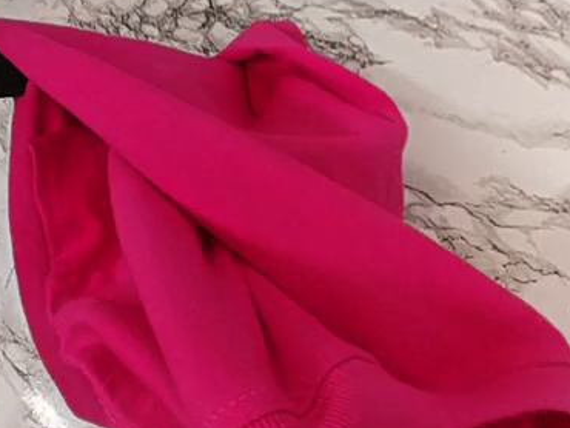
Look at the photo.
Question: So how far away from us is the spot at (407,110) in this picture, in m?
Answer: Its depth is about 0.358 meters.

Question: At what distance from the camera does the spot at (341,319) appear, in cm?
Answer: 14.2 centimeters or so.

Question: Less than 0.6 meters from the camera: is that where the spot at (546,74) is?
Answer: yes

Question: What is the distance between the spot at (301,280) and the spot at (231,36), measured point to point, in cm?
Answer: Best guess: 33.1 centimeters.

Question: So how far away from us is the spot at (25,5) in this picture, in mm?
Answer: The camera is 517 millimeters from the spot at (25,5).

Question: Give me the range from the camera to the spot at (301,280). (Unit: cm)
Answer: I'd estimate 14.1 centimeters.

